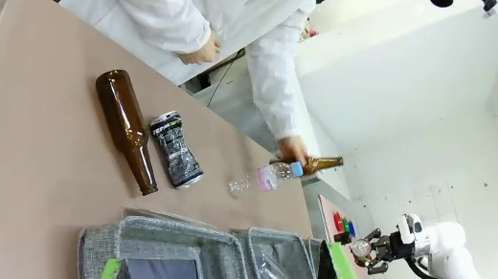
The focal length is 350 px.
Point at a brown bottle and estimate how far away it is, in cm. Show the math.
Location: (114, 88)
Opposite edges: (108, 71), (149, 193)
Span in pixels = √((149 - 108)² + (193 - 71)²) = 129 px
Actual span ≈ 19.2 cm
Distance = focal length · actual span / span in pixels = 350 · 19.2 / 129 = 52.1 cm
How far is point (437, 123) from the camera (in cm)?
291.3
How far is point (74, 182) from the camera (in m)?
0.426
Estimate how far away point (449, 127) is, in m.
2.821
